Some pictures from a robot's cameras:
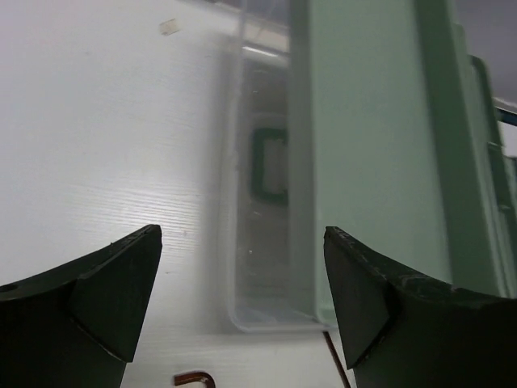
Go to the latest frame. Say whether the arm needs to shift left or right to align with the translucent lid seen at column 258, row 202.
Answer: right
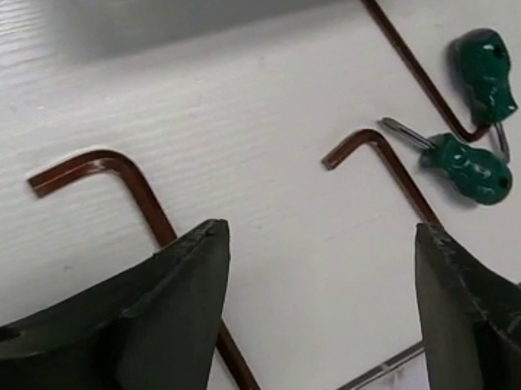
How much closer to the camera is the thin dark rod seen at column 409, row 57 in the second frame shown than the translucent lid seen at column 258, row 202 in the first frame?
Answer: 0.092 m
